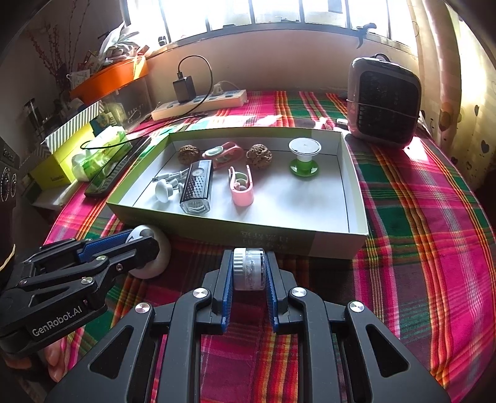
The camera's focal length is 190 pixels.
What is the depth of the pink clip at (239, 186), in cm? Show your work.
Physical size ~ 2.3 cm
Endpoints: (229, 187), (252, 185)
Size in pixels = sqrt((252 - 229)**2 + (187 - 185)**2) = 23 px
Depth = focal length * physical size / size in pixels = 190 * 2.3 / 23 = 19.0 cm
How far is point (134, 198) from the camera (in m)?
0.20
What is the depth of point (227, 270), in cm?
9.6
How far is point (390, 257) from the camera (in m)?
0.12
